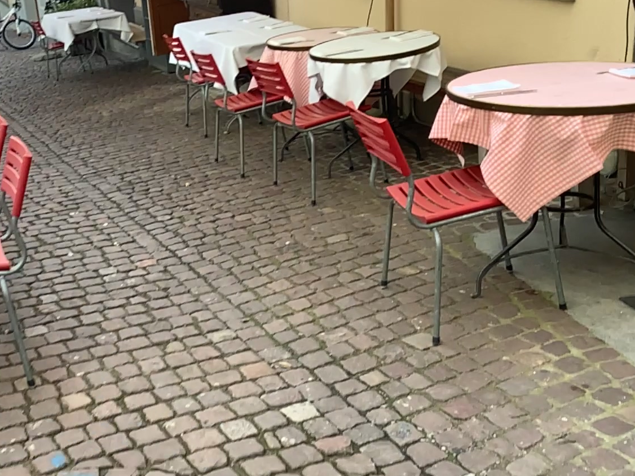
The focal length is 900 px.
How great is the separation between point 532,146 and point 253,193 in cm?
227

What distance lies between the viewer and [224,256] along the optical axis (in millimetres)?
4058

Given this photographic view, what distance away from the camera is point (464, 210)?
2.98 m

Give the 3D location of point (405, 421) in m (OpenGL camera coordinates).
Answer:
(0.25, -0.52, -2.62)

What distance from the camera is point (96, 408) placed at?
2765 mm

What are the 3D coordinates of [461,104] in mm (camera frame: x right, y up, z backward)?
(489, 461, -3144)

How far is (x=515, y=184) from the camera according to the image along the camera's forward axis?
9.90ft

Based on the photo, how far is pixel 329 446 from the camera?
2.51m

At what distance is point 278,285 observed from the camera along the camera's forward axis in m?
3.68

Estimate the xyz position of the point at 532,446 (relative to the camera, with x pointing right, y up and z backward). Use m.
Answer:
(0.56, -0.54, -2.45)

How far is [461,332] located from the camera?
3116mm

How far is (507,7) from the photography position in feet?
16.3

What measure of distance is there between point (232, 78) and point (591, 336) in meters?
2.61

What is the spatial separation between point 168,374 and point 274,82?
218 cm

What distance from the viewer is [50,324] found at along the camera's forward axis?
3407 millimetres
